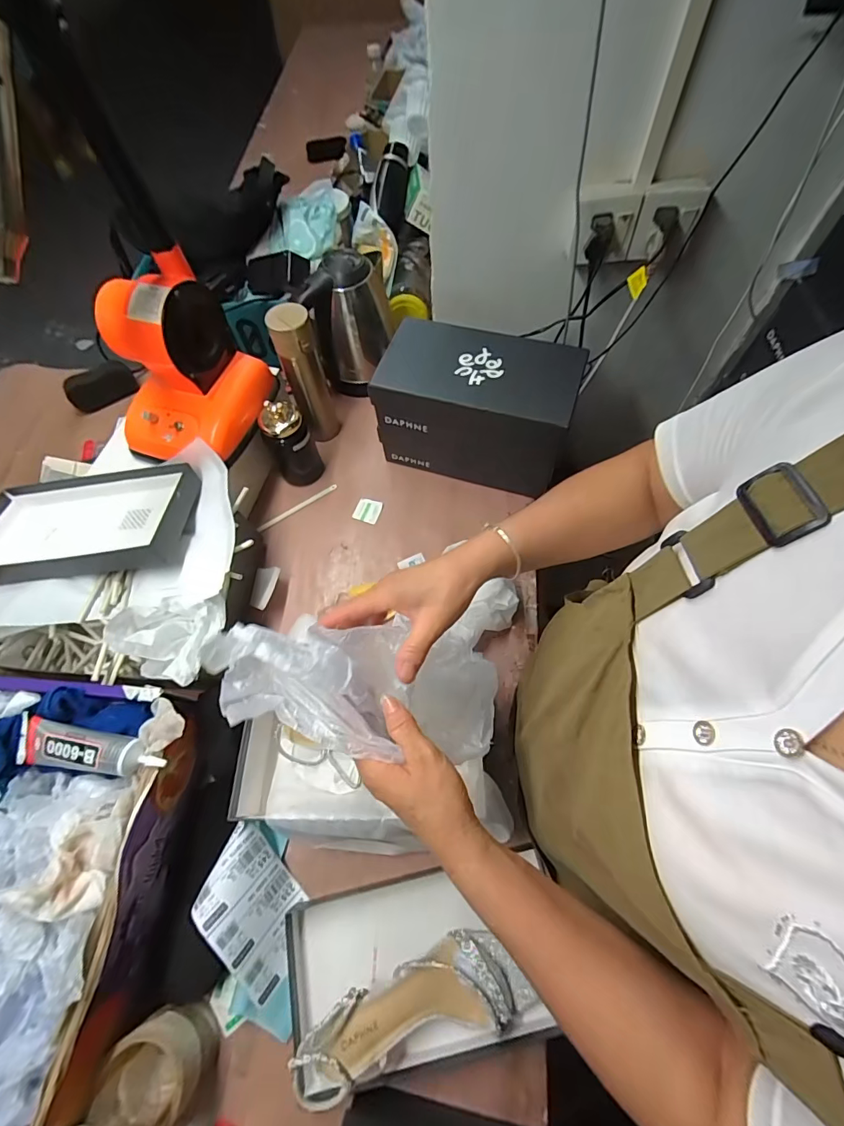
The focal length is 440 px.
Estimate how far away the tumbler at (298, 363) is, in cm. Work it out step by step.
Edges: (281, 302), (331, 441)
Physical span ≈ 25.0 cm
Apparent span = sqrt((331 - 281)^2 + (441 - 302)^2) = 148 px
Distance = focal length * physical span / apparent span = 440 * 25.0 / 148 = 74.3 cm
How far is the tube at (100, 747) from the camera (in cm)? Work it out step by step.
Edges: (18, 739), (165, 760)
Physical span ≈ 16.2 cm
Apparent span = sqrt((165 - 18)^2 + (760 - 739)^2) = 148 px
Distance = focal length * physical span / apparent span = 440 * 16.2 / 148 = 48.2 cm
